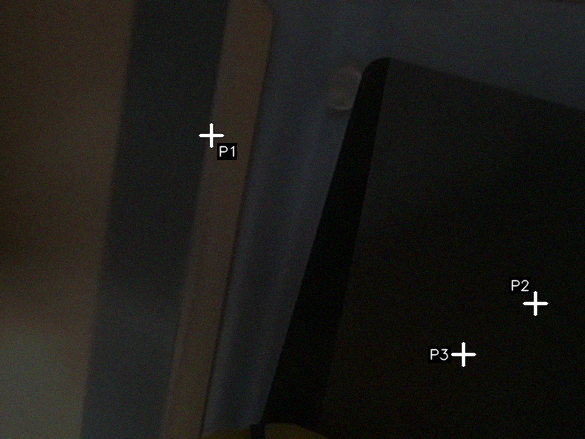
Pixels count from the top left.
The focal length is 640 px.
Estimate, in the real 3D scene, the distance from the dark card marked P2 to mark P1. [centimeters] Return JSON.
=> {"result_cm": 4.6}
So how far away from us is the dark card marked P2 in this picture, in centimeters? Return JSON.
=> {"result_cm": 7.6}
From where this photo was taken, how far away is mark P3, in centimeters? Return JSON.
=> {"result_cm": 7.9}
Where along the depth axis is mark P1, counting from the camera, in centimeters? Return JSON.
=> {"result_cm": 8.6}
